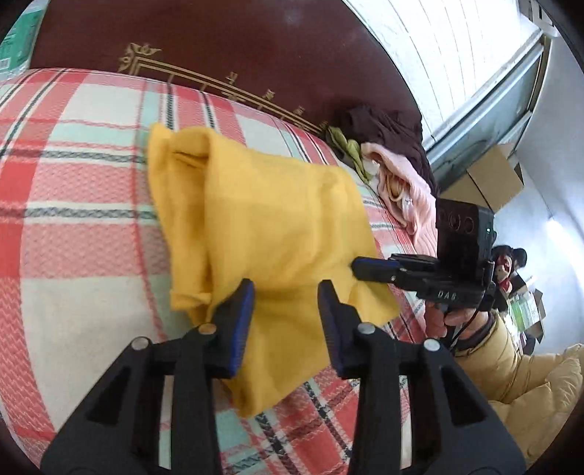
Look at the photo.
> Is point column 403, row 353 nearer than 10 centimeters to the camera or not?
yes
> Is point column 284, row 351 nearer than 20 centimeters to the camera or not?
yes
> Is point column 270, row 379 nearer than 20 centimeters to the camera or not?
yes
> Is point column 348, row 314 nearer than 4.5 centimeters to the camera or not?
no
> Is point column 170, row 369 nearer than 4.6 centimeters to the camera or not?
no
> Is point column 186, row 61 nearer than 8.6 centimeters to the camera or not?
no
